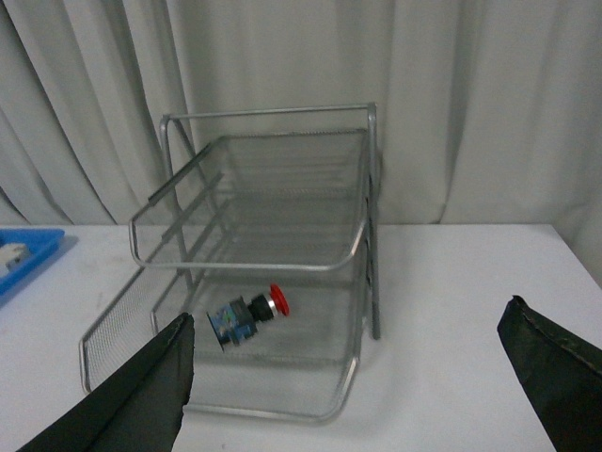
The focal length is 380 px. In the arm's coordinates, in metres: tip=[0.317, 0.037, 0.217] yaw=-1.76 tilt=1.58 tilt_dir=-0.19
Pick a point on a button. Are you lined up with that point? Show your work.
Button: at (247, 314)
Where the gripper would land if it went straight down: below the image
Gap right in the image ≈ -0.079 m
Gap up in the image ≈ 0.212 m
Image right, in the arm's axes = (cos(yaw), sin(yaw)) = (cos(-1.76), sin(-1.76)) = (-0.188, -0.982)
Image up, in the arm's axes = (-sin(yaw), cos(yaw)) = (0.982, -0.188)
Move = gap right × image right + gap up × image up = -0.079 × (-0.188, -0.982) + 0.212 × (0.982, -0.188) = (0.223, 0.038) m
New position = tip + move = (0.317, 0.037) + (0.223, 0.038) = (0.540, 0.075) m
Length of the move = √(0.223² + 0.038²) = 0.226 m
Lined up (within 0.02 m)? 0.226 ≥ 0.02, so no
